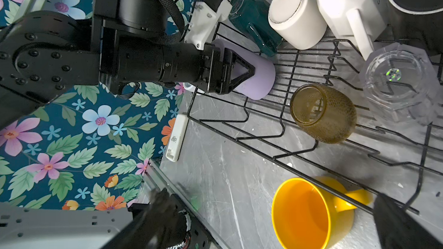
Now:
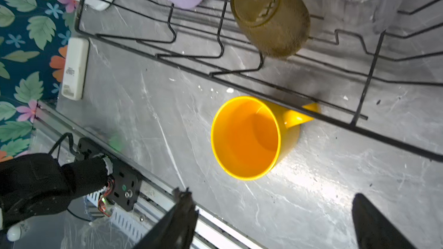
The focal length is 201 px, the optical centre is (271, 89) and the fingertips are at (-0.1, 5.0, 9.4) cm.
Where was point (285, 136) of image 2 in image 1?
[336, 219]
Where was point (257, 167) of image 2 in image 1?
[311, 246]
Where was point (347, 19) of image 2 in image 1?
[386, 117]
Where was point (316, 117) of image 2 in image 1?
[362, 207]
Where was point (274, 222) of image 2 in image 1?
out of view
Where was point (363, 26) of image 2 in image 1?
[404, 122]
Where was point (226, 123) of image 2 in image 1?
[285, 199]
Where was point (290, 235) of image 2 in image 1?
out of view
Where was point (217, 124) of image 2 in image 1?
[277, 199]
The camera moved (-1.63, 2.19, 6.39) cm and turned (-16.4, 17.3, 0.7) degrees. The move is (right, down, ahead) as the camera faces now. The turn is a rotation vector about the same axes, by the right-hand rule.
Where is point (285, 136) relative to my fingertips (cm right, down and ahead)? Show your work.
Same point in image 1: (336, 219)
Lens distortion: small
With the camera's turn undone = (336, 219) rotated by (16.4, -17.3, -0.7) degrees = (270, 144)
Disparity in x = 270 − 285 = -15 px
Pixels from centre = 270 − 271 = -1 px
Depth = (focal length × move right − pixels from centre × move ahead) / disparity = (201 × (-1.63) − (-1) × 6.39) / (-15) = (-327.63 − (-6.39)) / (-15) = -321.24 / (-15) = 21.4 cm
Right of the camera ≈ 1.4 cm
Down from the camera ≈ 4.8 cm
Offset = (right, down, depth) − fingertips = (1.4, 4.8, 21.4) − (-0.1, 5.0, 9.4) = (1.5, -0.2, 12.0) cm
If I closed now, would that point be between the fingertips? no
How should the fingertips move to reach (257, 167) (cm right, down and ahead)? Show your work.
Same point in image 1: (311, 246)
Lens distortion: small
With the camera's turn undone = (311, 246) rotated by (16.4, -17.3, -0.7) degrees = (249, 167)
Disparity in x = 249 − 257 = -8 px, too small to triangulate
Estimated depth ≈ 22.7 cm
Right of the camera ≈ -1.6 cm
Down from the camera ≈ 8.3 cm
Offset = (right, down, depth) − fingertips = (-1.6, 8.3, 22.7) − (-0.1, 5.0, 9.4) = (-1.5, 3.3, 13.3) cm
If I closed now, would that point be between the fingertips? no
